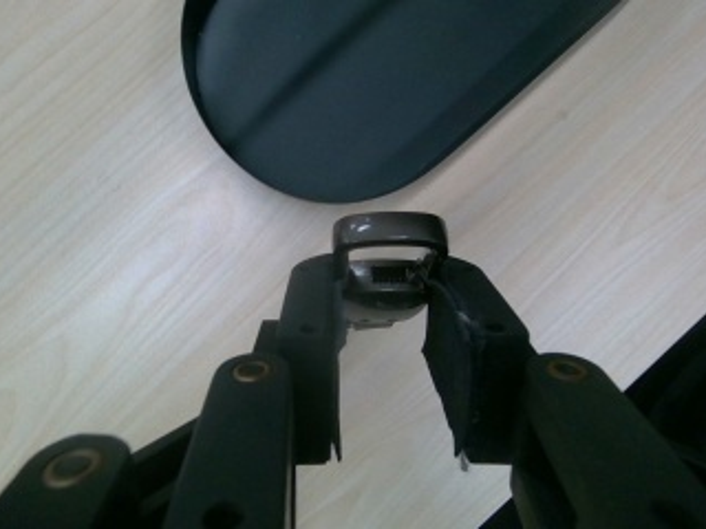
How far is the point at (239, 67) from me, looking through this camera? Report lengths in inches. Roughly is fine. Its depth is about 10 in.
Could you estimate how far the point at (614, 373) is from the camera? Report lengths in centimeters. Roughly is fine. 29 cm from the camera.
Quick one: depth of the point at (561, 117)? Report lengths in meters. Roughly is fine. 0.28 m from the camera.
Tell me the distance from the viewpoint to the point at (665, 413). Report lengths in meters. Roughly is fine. It's 0.36 m away.
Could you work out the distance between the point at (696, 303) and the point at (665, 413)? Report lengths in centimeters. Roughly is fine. Straight line: 12 cm.
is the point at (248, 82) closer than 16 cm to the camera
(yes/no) No
